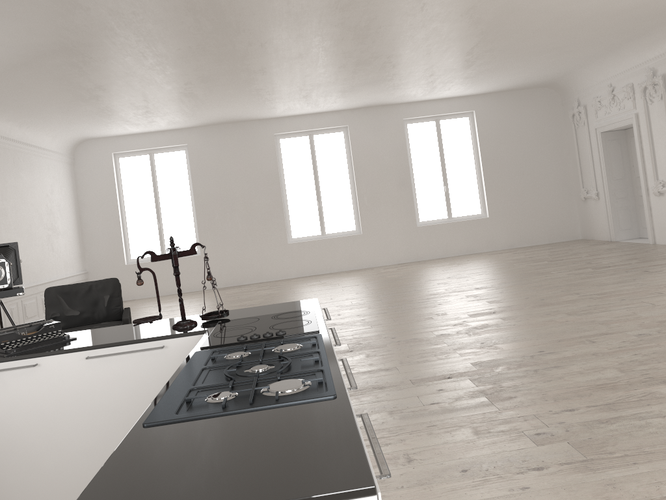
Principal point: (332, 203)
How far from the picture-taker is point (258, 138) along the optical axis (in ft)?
44.8

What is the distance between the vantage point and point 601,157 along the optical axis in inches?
502

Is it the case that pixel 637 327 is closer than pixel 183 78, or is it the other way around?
pixel 637 327

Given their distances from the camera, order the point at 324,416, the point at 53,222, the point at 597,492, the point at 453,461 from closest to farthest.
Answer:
1. the point at 324,416
2. the point at 597,492
3. the point at 453,461
4. the point at 53,222

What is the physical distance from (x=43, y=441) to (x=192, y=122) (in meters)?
10.7

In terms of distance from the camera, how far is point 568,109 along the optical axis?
14.0 metres

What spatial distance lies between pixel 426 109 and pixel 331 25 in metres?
6.87

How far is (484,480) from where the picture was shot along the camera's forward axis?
9.18 feet

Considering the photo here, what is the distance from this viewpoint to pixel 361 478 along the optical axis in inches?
41.8

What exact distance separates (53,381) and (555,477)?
97.1 inches

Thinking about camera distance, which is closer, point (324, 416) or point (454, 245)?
point (324, 416)

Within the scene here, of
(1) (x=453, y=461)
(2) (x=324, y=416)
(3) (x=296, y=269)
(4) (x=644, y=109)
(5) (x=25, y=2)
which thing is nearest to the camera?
(2) (x=324, y=416)

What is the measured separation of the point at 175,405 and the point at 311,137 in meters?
12.4

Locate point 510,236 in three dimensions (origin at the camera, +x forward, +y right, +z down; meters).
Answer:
(14.02, 4.32, 0.78)

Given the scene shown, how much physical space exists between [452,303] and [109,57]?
561 centimetres

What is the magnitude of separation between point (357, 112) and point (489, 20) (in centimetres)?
593

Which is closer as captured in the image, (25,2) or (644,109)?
(25,2)

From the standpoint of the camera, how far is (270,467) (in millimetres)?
1162

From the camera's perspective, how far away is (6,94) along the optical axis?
8.78 m

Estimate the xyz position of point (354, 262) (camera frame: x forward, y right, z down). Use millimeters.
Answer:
(13731, 520, 1401)

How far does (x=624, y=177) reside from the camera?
12703mm

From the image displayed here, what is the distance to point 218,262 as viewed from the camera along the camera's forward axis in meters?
13.5

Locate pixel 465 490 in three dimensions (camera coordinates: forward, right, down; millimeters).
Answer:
(2724, 627, 1357)
